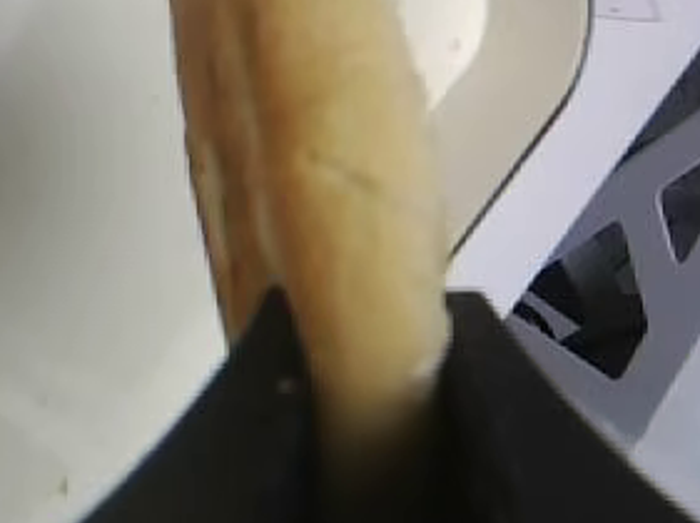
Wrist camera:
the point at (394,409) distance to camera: 102 mm
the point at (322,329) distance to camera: 100 mm
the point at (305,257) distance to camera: 98 mm
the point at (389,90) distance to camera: 98 mm
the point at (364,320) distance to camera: 99 mm
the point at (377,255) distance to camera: 98 mm
